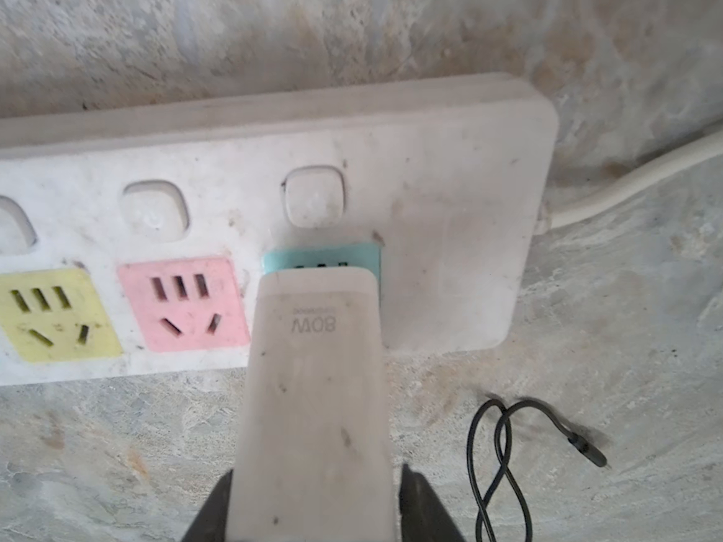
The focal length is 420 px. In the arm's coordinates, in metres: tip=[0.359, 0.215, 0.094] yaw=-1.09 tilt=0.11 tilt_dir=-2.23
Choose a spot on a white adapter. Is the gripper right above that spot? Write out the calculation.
White adapter: pixel (316, 388)
Where the gripper would land: (318, 274)
Offset right in the image: about -0.002 m
Offset up in the image: about 0.027 m (as if seen from straight overhead; perspective puts the point's pixel below the landing spot)
Image right, in the arm's axes = (cos(yaw), sin(yaw)) = (cos(-1.09), sin(-1.09)) = (0.462, -0.887)
Image up, in the arm's axes = (-sin(yaw), cos(yaw)) = (0.887, 0.462)
Move = offset right * image right + offset up * image up = -0.002 * (0.462, -0.887) + 0.027 * (0.887, 0.462) = (0.023, 0.014) m
New position = tip + move = (0.359, 0.215) + (0.023, 0.014) = (0.382, 0.229) m
Length of the move = sqrt(0.023^2 + 0.014^2) = 0.027 m
Lined up (within 0.02 m)? 0.027 >= 0.02, so no
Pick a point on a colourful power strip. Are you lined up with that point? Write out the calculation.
Colourful power strip: pixel (457, 247)
Where the gripper would land: (318, 274)
Offset right in the image: about 0.039 m
Offset up in the image: about 0.032 m
Image right, in the arm's axes = (cos(yaw), sin(yaw)) = (cos(-1.09), sin(-1.09)) = (0.462, -0.887)
Image up, in the arm's axes = (-sin(yaw), cos(yaw)) = (0.887, 0.462)
Move = offset right * image right + offset up * image up = 0.039 * (0.462, -0.887) + 0.032 * (0.887, 0.462) = (0.046, -0.020) m
New position = tip + move = (0.359, 0.215) + (0.046, -0.020) = (0.405, 0.195) m
Length of the move = sqrt(0.046^2 + (-0.020)^2) = 0.050 m
Lined up (within 0.02 m)? 0.050 >= 0.02, so no
